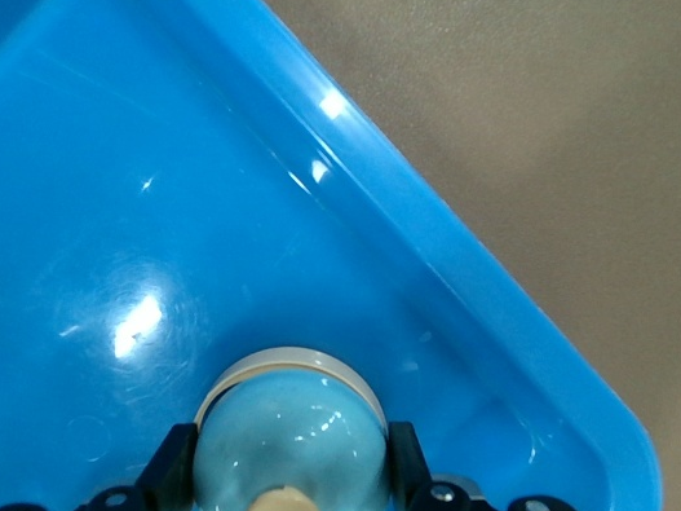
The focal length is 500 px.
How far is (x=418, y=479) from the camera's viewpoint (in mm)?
121

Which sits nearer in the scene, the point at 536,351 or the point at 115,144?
the point at 536,351

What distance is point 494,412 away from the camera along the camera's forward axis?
0.553 ft

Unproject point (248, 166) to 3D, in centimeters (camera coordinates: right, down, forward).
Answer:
(-3.0, -2.9, 16.0)

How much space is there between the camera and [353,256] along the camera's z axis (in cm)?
16.4

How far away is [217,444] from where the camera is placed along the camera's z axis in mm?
134

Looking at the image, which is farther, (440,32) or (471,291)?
(440,32)

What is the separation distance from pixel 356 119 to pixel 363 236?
0.139 ft

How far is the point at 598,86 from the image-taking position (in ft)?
0.524

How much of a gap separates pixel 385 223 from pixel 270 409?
0.059 meters

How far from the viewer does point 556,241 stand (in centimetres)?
16.5

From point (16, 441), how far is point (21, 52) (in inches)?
5.15

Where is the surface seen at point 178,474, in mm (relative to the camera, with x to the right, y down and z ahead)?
(-43, 58, 131)

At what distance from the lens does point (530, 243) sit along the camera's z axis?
0.165 metres

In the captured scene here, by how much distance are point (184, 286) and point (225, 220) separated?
0.085ft

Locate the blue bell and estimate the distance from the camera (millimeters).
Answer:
[290, 467], 127 millimeters

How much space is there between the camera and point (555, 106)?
0.160m
